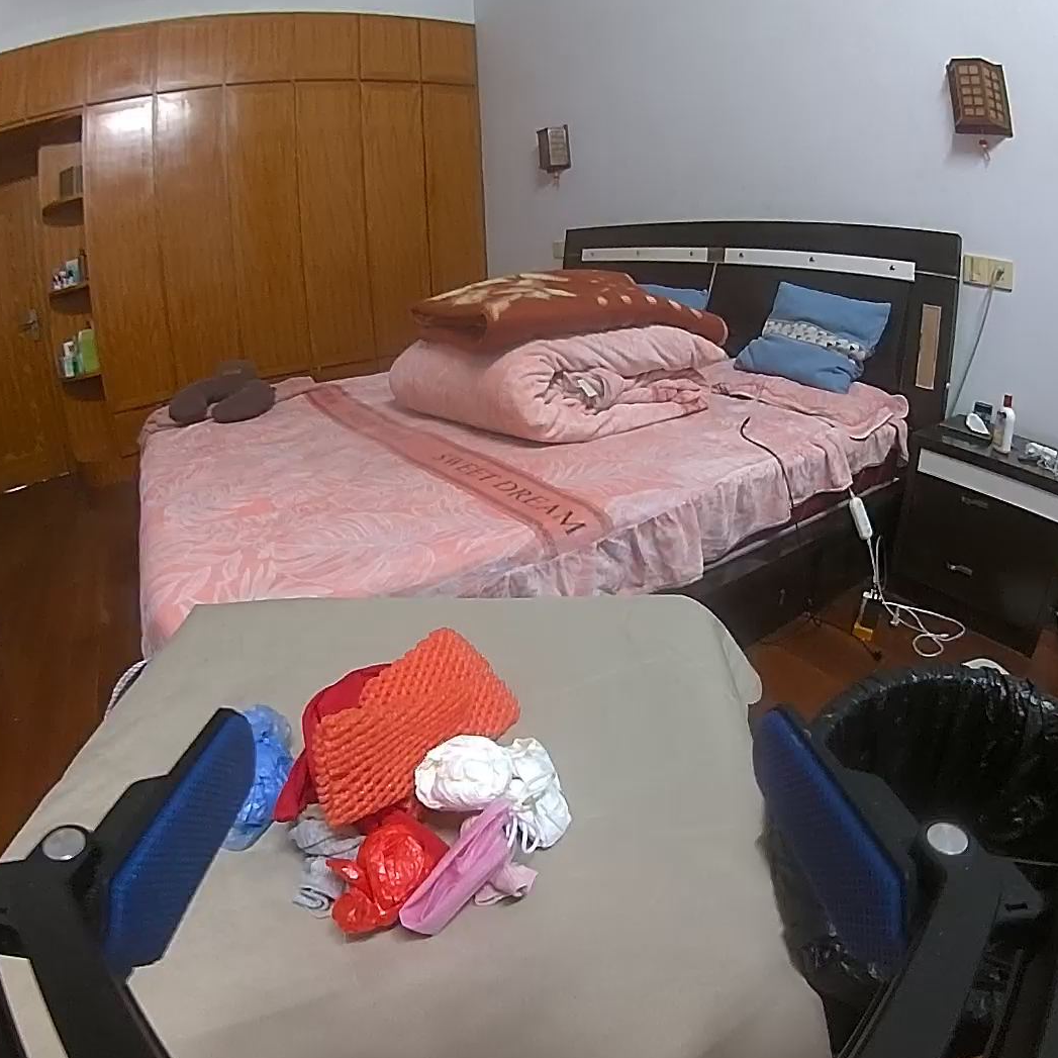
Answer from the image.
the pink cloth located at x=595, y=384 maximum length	33.0 in
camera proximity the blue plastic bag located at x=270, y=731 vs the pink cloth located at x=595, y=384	The blue plastic bag
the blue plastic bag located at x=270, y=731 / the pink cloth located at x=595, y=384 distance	43.7 in
